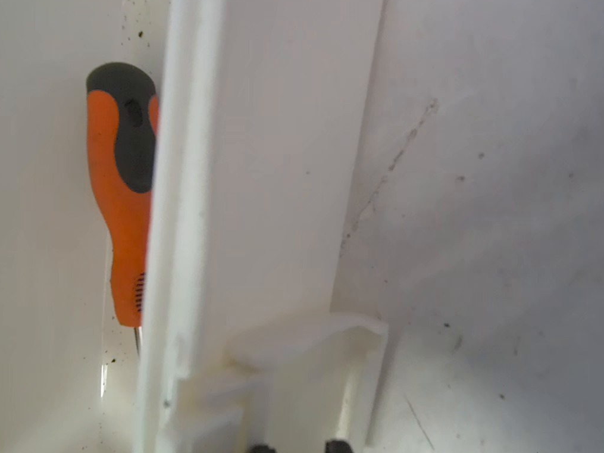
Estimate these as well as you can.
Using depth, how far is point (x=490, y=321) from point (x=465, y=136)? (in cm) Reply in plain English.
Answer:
In the real scene, point (x=490, y=321) and point (x=465, y=136) are separated by 4.6 cm, point to point.
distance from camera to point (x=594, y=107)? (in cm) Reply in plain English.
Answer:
From where the picture was taken, point (x=594, y=107) is about 9.1 cm away.
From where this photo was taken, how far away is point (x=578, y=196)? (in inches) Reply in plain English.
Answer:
Point (x=578, y=196) appears at a camera distance of 3.7 in.
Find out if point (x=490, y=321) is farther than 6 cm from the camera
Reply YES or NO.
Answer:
YES.
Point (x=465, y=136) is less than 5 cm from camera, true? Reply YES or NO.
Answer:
NO.
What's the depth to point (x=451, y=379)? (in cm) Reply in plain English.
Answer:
Looking through the camera, point (x=451, y=379) is about 11.2 cm away.
